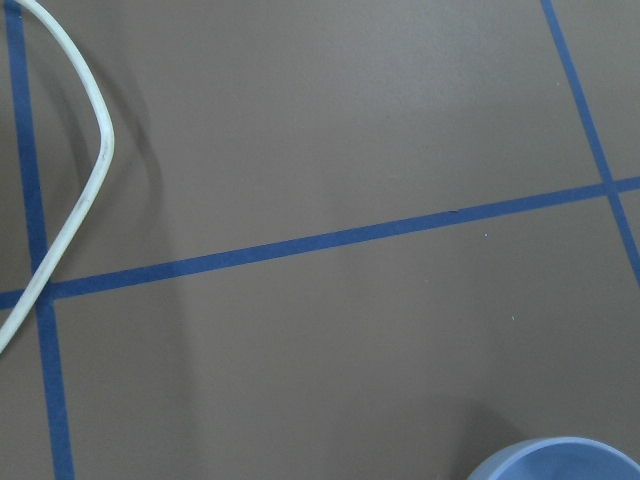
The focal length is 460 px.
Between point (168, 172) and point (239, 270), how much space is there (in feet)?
0.26

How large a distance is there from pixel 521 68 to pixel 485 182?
0.342 ft

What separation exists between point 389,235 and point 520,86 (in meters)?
0.17

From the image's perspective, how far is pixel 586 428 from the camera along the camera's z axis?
31.5 cm

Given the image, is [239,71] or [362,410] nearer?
[362,410]

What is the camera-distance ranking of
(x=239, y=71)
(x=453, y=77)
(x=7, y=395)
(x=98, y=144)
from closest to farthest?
(x=7, y=395)
(x=98, y=144)
(x=239, y=71)
(x=453, y=77)

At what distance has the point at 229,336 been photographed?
0.29m

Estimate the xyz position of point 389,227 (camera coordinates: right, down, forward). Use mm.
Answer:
(48, -10, 320)

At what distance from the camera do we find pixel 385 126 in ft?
1.10

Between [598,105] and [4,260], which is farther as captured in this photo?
[598,105]

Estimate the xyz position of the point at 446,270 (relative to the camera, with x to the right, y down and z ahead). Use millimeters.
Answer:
(87, 20, 321)

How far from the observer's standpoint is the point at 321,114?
1.078 ft

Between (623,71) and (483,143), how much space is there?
15.2 cm

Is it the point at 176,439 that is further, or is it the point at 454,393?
the point at 454,393

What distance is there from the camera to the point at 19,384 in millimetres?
263

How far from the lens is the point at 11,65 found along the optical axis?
0.30 m

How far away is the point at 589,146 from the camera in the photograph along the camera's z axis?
1.189 ft

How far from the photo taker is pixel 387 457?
0.29 m

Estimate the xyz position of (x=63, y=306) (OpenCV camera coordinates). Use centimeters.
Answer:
(-15.2, 3.8, 27.5)

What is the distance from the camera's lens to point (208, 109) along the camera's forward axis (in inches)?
12.40

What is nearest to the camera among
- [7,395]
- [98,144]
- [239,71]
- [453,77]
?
[7,395]

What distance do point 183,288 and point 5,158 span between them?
0.14m

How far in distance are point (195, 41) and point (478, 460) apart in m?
0.34
